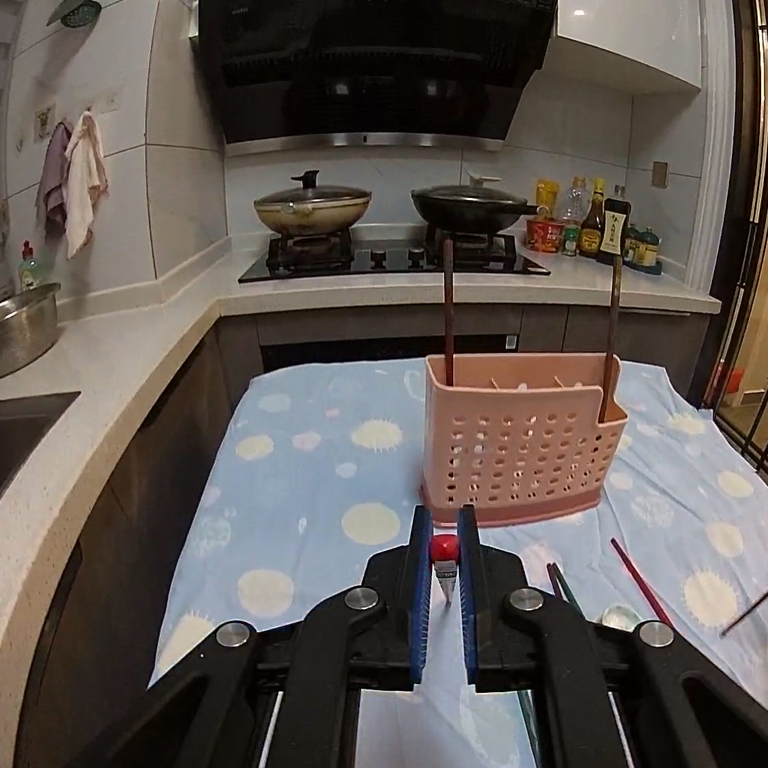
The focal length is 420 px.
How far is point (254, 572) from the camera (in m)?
0.311
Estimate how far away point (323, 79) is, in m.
0.879
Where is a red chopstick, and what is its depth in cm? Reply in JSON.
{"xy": [657, 607], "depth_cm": 30.1}
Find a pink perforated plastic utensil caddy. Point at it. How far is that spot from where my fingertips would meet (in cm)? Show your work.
Where the fingertips would meet: pixel (443, 517), depth: about 13.1 cm
Pink perforated plastic utensil caddy: pixel (517, 443), depth: about 33.9 cm
Ahead = object depth - fingertip depth = 33.9 - 13.1 = 20.8 cm
Right of the fingertips: about 6.0 cm
Down from the fingertips: about -0.6 cm
Straight-line distance = sqrt(ahead^2 + right^2 + down^2) = sqrt(20.8^2 + 6.0^2 + (-0.6)^2) = 21.7 cm
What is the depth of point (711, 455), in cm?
49.5
